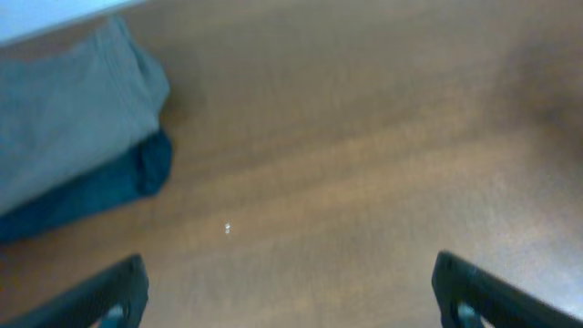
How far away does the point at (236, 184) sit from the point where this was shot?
about 36.5 cm
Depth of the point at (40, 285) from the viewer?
about 34.8 cm
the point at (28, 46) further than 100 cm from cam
no
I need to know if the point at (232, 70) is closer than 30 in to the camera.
yes
